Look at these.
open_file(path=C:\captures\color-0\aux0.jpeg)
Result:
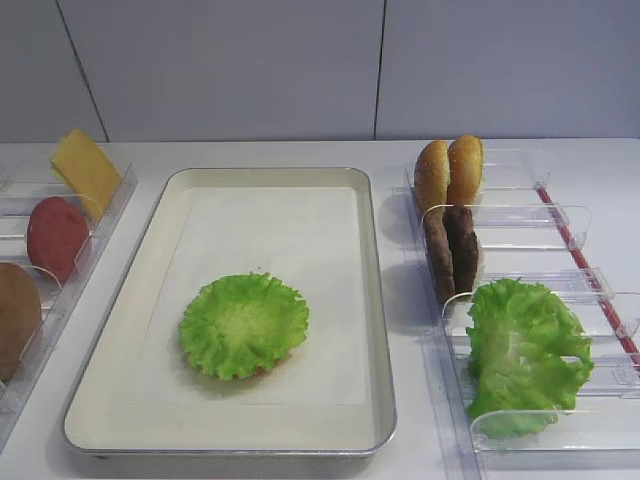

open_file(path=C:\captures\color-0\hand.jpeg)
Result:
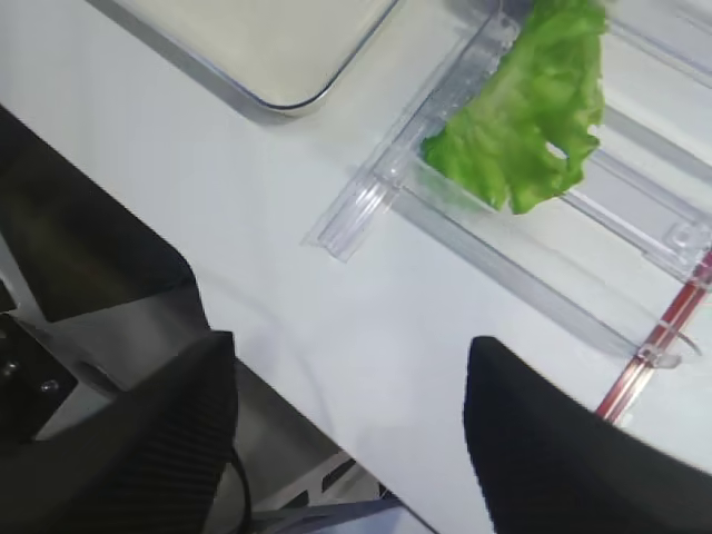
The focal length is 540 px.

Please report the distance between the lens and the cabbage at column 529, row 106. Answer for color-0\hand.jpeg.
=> 23.9 centimeters
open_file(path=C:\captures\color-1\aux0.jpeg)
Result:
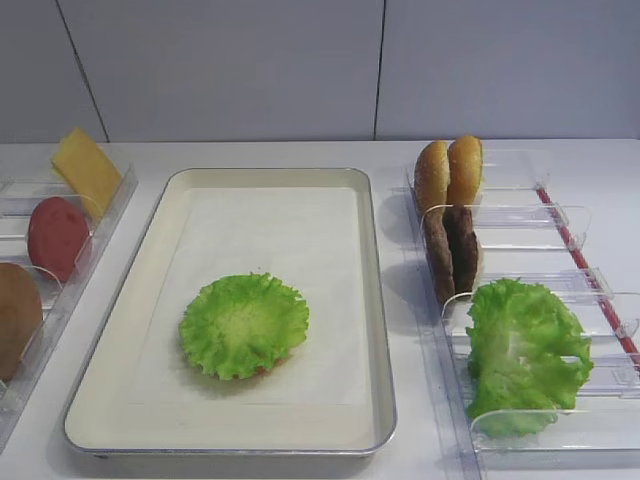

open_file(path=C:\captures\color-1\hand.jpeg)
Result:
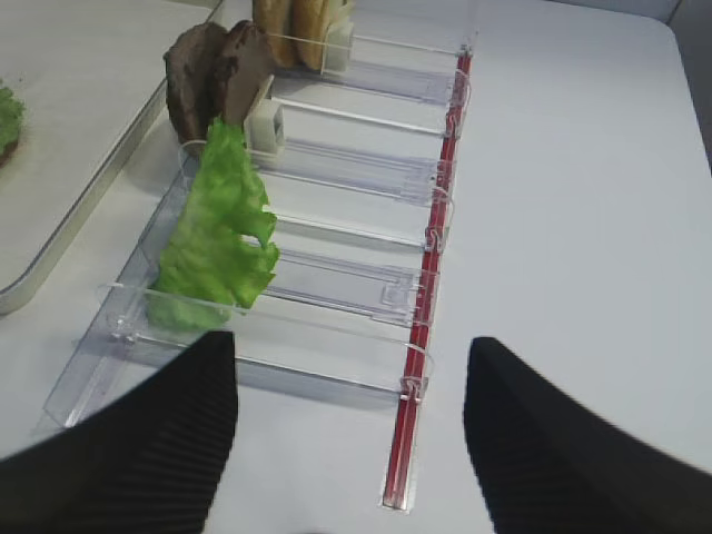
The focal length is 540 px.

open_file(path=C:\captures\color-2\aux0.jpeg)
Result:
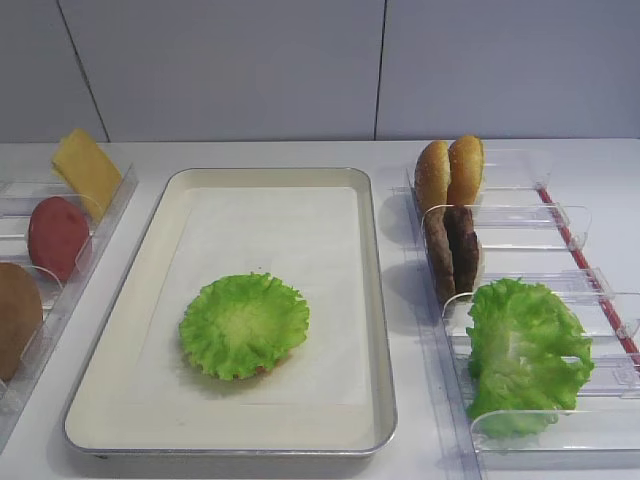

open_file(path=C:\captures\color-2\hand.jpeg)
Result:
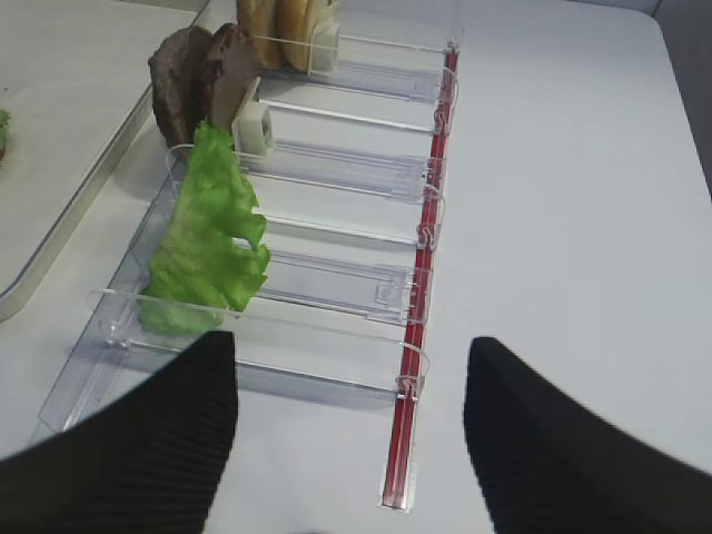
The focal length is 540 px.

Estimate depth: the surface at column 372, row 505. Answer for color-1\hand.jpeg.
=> 26.4 centimeters
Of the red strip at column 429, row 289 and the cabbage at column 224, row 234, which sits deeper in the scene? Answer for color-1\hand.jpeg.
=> the red strip
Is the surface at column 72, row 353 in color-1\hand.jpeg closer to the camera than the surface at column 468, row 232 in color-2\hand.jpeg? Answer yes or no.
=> yes
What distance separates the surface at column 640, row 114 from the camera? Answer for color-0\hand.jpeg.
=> 30.5 centimeters
